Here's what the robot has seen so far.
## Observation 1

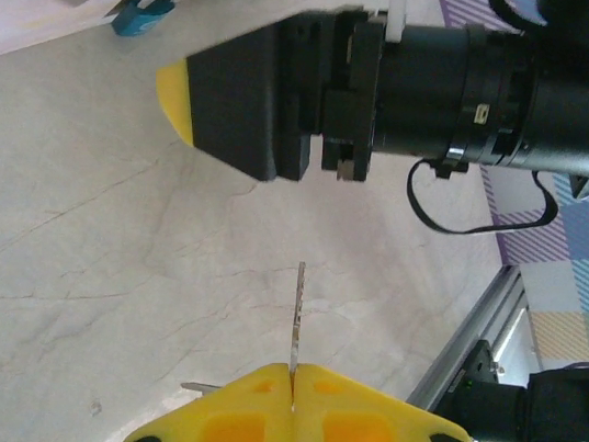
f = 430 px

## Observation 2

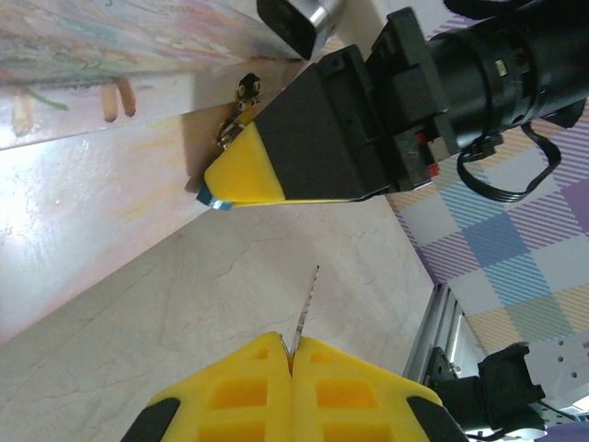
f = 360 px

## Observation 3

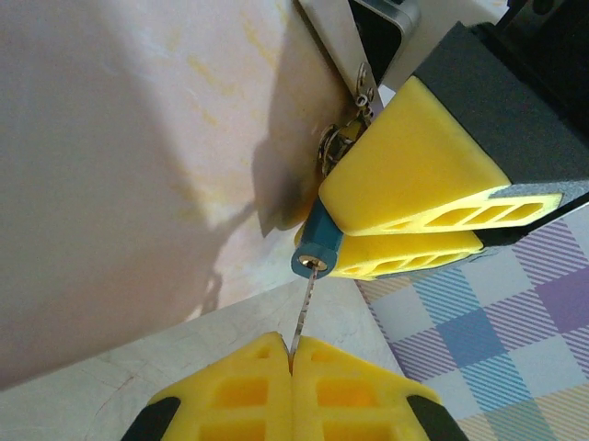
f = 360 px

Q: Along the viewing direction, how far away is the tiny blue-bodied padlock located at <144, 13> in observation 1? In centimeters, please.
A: 20.9 centimeters
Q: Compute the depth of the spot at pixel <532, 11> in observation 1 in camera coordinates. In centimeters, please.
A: 59.9 centimeters
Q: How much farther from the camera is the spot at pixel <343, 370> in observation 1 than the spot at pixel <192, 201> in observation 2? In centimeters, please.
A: 15.2 centimeters
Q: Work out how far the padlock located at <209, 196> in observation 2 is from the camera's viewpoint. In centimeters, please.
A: 17.8 centimeters
